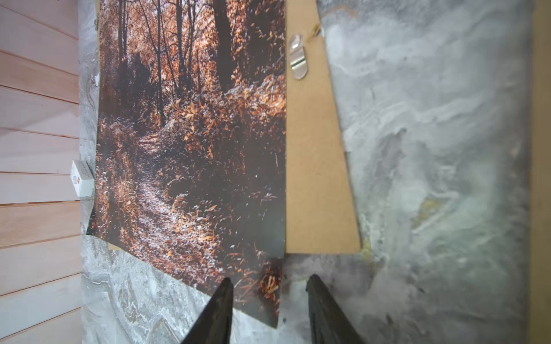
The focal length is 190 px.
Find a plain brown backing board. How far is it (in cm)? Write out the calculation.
Pixel: (316, 178)
Endpoints: (323, 37), (323, 253)
Span in pixels = 253 − 37 = 216 px
Real span ≈ 9.7 cm
Distance from the camera = focal length × real span ÷ span in pixels = 190 × 9.7 ÷ 216 = 8.5 cm
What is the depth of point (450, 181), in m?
0.068
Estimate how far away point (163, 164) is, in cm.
17.0
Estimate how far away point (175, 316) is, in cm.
16.6
